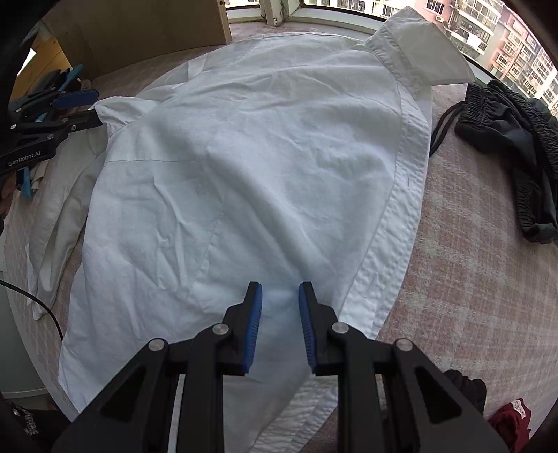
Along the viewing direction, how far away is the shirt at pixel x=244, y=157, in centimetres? 12.7 cm.
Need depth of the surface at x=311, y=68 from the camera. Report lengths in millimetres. 145 mm.
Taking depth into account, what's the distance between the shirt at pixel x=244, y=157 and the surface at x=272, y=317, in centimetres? 9.7 cm.
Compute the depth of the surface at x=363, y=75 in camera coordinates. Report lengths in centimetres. 14.2 cm.
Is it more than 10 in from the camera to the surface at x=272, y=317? Nope.
